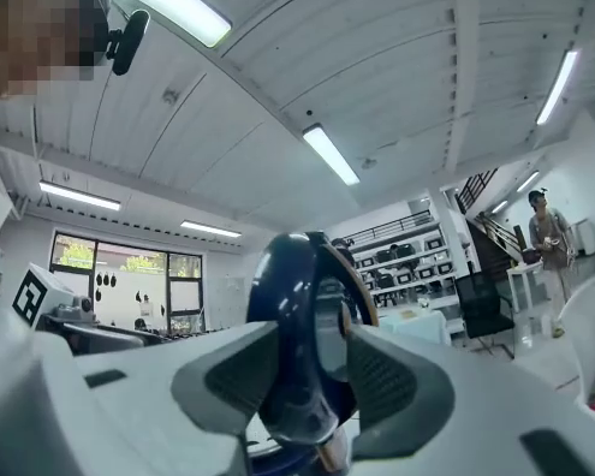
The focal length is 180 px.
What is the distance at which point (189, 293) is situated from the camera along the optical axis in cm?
413.2

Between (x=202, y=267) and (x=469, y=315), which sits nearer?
(x=469, y=315)

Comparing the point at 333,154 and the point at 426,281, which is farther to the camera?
the point at 426,281

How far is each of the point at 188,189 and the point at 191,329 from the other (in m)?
3.427

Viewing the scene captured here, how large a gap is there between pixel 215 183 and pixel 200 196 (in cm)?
45.1

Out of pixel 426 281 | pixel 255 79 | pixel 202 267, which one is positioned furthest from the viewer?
pixel 202 267

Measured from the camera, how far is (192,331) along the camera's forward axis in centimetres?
391.3

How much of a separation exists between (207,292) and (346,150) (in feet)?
14.407

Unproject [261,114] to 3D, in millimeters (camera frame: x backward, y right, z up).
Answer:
(-1388, -326, 1062)

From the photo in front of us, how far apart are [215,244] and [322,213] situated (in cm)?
306.1

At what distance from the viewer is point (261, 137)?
1858 mm

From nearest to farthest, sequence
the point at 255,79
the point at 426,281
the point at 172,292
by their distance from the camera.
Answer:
the point at 255,79
the point at 426,281
the point at 172,292

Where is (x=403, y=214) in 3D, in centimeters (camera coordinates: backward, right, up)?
(-760.9, 491.4, 110.1)

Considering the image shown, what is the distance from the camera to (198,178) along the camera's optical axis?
2.315 meters

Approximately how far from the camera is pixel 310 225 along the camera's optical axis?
426.8 centimetres

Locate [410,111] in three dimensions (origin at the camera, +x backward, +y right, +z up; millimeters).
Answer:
(-1600, 1272, 1469)

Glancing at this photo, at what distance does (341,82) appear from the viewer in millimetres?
1324

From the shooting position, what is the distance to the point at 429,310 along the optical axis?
5.876ft

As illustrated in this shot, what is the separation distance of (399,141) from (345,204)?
68.92 inches

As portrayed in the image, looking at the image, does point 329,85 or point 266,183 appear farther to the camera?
point 266,183

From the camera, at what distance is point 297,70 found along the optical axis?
120.4 cm

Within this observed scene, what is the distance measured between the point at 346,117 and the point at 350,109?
9.7 centimetres

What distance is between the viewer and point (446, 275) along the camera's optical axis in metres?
2.204
